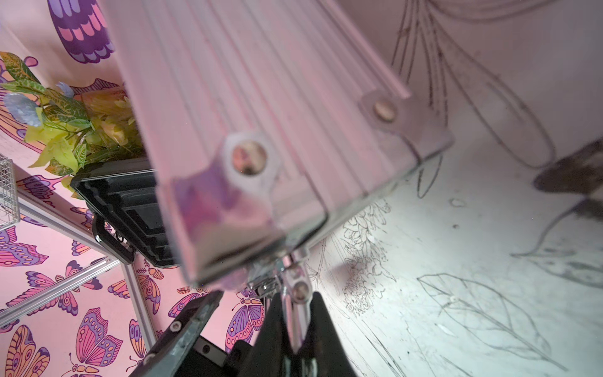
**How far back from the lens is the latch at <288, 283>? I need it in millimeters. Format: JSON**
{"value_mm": 75}

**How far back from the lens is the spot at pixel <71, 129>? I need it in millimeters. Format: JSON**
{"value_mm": 363}

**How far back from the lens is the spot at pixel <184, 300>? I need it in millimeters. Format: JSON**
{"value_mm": 787}

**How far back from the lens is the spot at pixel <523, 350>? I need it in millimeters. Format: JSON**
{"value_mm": 82}

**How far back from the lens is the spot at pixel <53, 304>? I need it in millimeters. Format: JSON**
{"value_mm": 730}

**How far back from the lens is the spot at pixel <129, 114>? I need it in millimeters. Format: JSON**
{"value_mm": 410}

